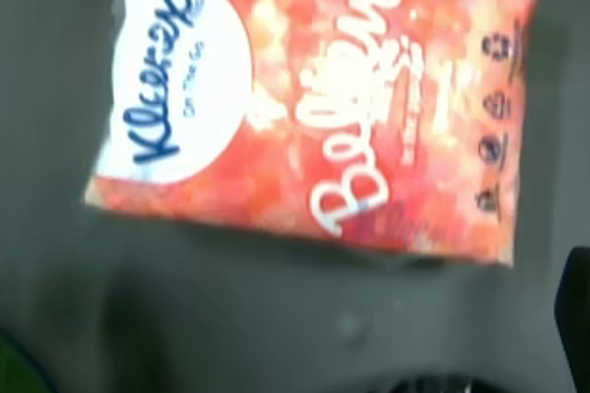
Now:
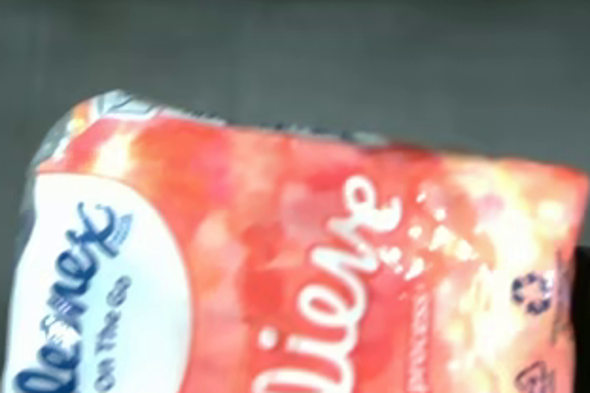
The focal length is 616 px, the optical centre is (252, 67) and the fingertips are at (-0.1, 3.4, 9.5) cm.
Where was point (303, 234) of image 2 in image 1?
[331, 9]
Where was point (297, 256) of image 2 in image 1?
[327, 23]
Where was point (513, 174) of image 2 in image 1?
out of view
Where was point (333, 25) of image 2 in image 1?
out of view
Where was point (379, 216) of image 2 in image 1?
out of view
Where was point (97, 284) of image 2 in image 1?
[180, 46]
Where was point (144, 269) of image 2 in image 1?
[214, 35]
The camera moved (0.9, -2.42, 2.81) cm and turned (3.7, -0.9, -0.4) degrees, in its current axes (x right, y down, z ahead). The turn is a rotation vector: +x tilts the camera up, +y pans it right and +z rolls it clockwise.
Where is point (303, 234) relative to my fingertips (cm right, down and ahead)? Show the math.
Match in image 1: (331, 9)
Lens distortion: small
With the camera's turn undone = (331, 9) rotated by (-3.7, 0.9, 0.4) degrees = (341, 49)
Parallax in y = 49 − 234 = -185 px
Pixels from centre = 49 − 67 = -18 px
Depth = (focal length × move down − pixels from centre × move ahead) ÷ parallax = (616 × (-2.42) − (-18) × 2.81) ÷ (-185) = (-1490.72 − (-50.58)) ÷ (-185) = -1440.14 ÷ (-185) = 7.8 cm
Right of the camera = (x − centre x) × depth ÷ focal length = (303 − 252) × 7.8 ÷ 616 = 0.6 cm
Down from the camera = (y − centre y) × depth ÷ focal length = (234 − 67) × 7.8 ÷ 616 = 2.1 cm
Offset = (right, down, depth) − fingertips = (0.6, 2.1, 7.8) − (-0.1, 3.4, 9.5) = (0.7, -1.3, -1.7) cm
Would closing now pinch that exact spot? no
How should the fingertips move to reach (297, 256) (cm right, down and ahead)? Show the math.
Match in image 1: (327, 23)
Lens distortion: small
With the camera's turn undone = (327, 23) rotated by (-3.7, 0.9, 0.4) degrees = (337, 63)
Parallax in y = 63 − 256 = -193 px
Pixels from centre = 63 − 67 = -4 px
Depth = (focal length × move down − pixels from centre × move ahead) ÷ parallax = (616 × (-2.42) − (-4) × 2.81) ÷ (-193) = (-1490.72 − (-11.24)) ÷ (-193) = -1479.48 ÷ (-193) = 7.7 cm
Right of the camera = (x − centre x) × depth ÷ focal length = (297 − 252) × 7.7 ÷ 616 = 0.6 cm
Down from the camera = (y − centre y) × depth ÷ focal length = (256 − 67) × 7.7 ÷ 616 = 2.4 cm
Offset = (right, down, depth) − fingertips = (0.6, 2.4, 7.7) − (-0.1, 3.4, 9.5) = (0.7, -1.0, -1.8) cm
Would closing now pinch that exact spot? maybe
